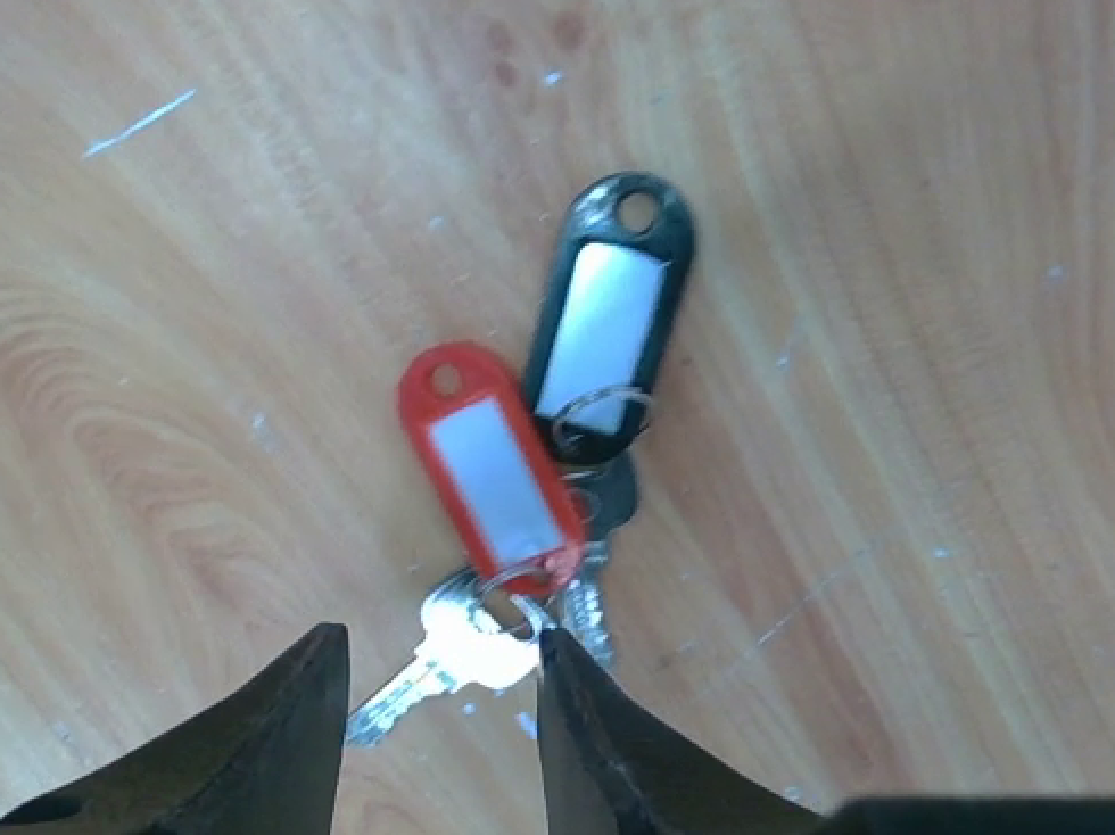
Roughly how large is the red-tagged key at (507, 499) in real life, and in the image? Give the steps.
Real size ≈ 4.9 cm
Edge pixels: (432, 348), (553, 590)
Size in pixels = √((553 − 432)² + (590 − 348)²) = 271 px
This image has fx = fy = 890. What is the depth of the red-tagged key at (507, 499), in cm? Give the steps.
Distance from the camera = focal length × real size / size in pixels = 890 × 4.9 / 271 = 16.1 cm
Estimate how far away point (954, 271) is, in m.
0.142
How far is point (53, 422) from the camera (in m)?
0.169
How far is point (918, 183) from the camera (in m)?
0.138
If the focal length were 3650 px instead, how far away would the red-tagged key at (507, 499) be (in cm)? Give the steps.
Distance from the camera = focal length × real size / size in pixels = 3650 × 4.9 / 271 = 66.0 cm
